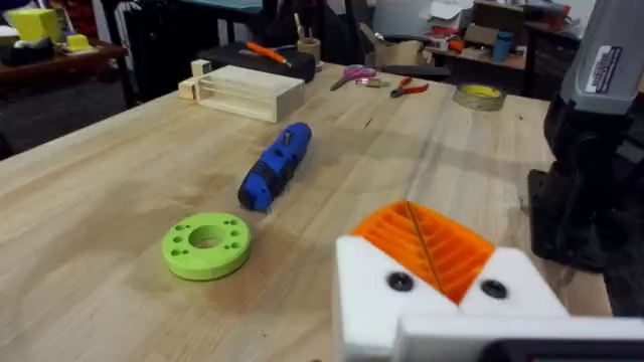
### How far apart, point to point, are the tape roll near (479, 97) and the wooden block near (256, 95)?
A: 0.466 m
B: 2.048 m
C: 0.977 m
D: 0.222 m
A

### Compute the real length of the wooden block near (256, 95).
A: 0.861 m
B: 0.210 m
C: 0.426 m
B

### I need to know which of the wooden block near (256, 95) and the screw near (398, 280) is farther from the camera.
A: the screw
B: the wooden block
B

